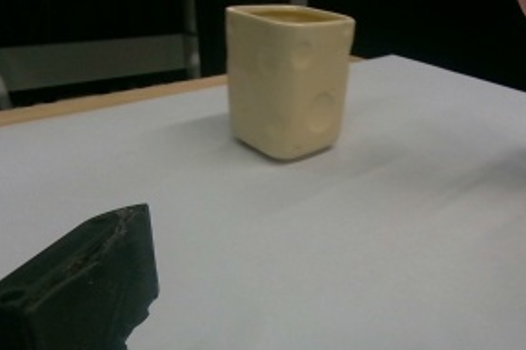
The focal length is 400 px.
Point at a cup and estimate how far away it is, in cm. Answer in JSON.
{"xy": [289, 39], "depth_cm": 27.8}
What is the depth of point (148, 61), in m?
1.698
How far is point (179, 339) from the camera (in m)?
0.185
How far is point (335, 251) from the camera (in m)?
0.249
